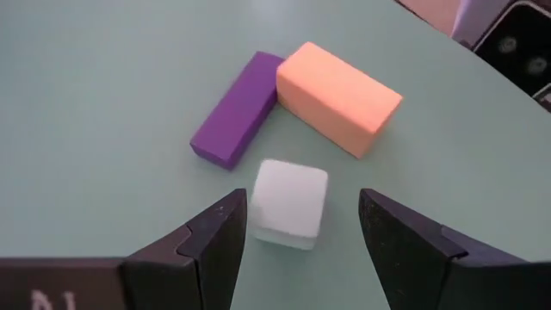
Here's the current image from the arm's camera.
If you flipped this picture across its horizontal axis, on which side of the purple bar would the salmon-orange block near <339, 97> be: right or left?
Right
Which of the purple bar or the white cube near <288, 204> survives longer if the picture is cropped upward from its bottom?
The purple bar
A list of the two items meant to run from right to left was accidentally written left to right. Which item heads that mistaken list, the purple bar or the salmon-orange block near <339, 97>?
The purple bar
If the photo were read like a map with north at the top, which of the white cube near <288, 204> or the purple bar would be further south?
The white cube
